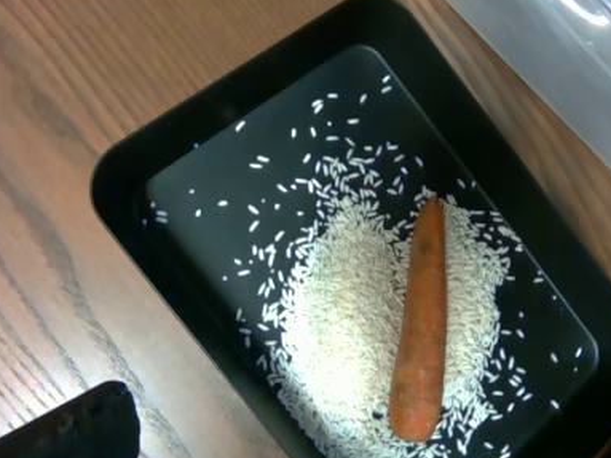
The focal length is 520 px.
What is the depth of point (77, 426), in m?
0.080
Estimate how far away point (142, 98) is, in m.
0.278
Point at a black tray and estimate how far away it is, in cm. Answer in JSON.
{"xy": [362, 50], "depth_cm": 30.6}
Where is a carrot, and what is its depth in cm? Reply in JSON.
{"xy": [415, 396], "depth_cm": 26.2}
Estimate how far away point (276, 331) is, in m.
0.276
